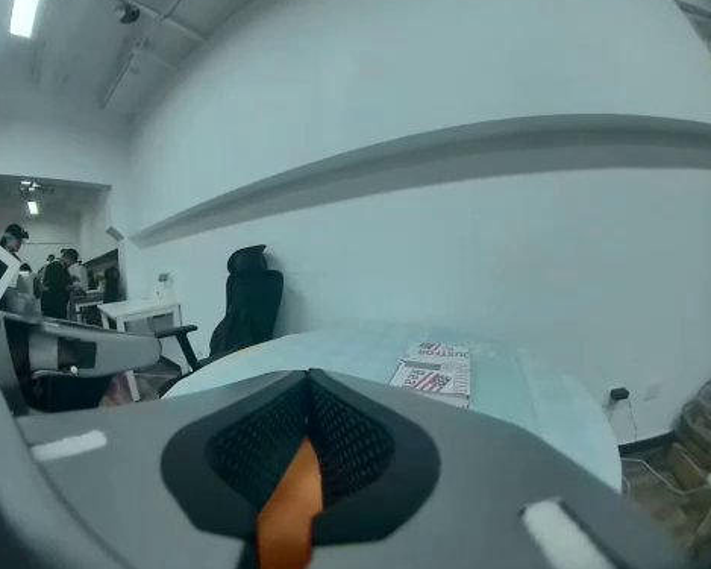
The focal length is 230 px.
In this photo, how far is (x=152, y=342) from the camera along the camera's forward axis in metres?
0.13

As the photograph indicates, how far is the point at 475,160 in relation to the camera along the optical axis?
0.81 metres

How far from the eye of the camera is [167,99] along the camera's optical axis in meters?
1.28

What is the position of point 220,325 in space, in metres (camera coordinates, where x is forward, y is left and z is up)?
(1.082, 0.708, -0.232)

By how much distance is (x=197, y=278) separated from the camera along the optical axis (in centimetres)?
153.2

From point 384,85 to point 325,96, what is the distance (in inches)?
10.67

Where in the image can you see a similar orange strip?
(290, 504)

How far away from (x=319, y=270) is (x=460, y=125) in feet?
2.82

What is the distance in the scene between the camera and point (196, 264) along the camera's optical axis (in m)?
1.52

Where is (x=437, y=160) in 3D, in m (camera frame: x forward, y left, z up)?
(0.861, -0.351, 0.499)

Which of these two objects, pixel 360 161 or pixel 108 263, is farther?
pixel 108 263

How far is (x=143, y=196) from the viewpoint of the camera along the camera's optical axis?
1548mm

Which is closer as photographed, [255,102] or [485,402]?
[485,402]

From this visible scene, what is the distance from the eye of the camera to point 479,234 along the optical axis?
0.85 meters

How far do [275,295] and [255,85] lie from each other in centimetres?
119.3

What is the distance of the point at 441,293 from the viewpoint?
3.074 ft

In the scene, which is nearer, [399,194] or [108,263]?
[399,194]

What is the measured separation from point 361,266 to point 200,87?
5.871 ft
